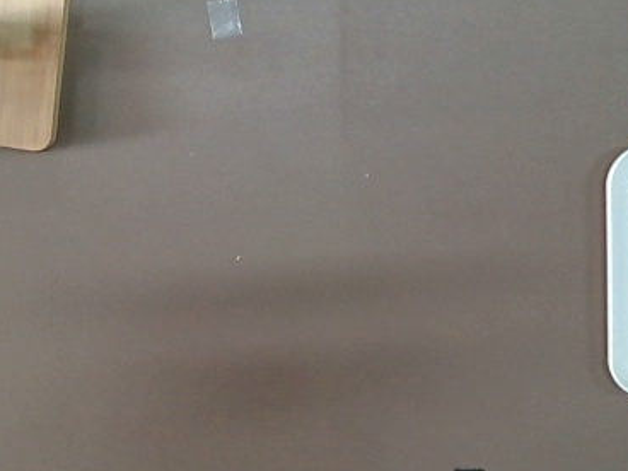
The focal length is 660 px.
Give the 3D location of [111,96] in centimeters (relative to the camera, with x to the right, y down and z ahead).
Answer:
(-16.5, -11.3, 53.6)

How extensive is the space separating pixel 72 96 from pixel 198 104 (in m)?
0.103

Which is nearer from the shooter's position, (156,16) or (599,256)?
(156,16)

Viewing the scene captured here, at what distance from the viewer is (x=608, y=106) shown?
54.6 cm

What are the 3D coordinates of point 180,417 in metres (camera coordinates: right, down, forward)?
(-0.117, 0.159, 0.576)

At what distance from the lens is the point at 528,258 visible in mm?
563

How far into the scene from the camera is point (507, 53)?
0.538 meters

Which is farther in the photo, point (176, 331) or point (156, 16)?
point (176, 331)

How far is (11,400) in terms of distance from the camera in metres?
0.570

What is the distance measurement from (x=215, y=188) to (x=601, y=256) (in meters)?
0.331

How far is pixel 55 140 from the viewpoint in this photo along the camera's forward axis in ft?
1.772

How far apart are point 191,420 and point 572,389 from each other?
13.15 inches

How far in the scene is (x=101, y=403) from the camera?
57.2 cm

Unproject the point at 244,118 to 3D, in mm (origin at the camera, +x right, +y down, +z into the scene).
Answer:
(-57, -96, 541)

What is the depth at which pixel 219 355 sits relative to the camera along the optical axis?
1.866 ft

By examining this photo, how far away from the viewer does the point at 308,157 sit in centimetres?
54.7

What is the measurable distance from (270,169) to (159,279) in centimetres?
13.2

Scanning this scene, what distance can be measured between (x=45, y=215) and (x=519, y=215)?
0.397 meters

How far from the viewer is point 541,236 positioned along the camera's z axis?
56.0cm

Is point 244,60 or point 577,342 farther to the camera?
point 577,342

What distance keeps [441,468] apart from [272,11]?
0.418m
